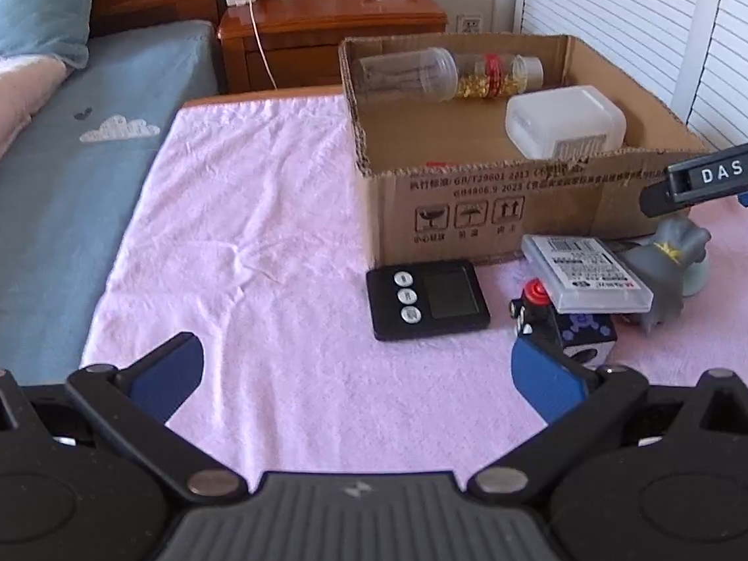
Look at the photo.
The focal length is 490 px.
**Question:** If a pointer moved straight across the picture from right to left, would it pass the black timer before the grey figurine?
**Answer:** No

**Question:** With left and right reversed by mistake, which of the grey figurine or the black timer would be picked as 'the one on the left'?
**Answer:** The grey figurine

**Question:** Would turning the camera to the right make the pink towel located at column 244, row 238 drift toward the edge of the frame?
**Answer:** Yes

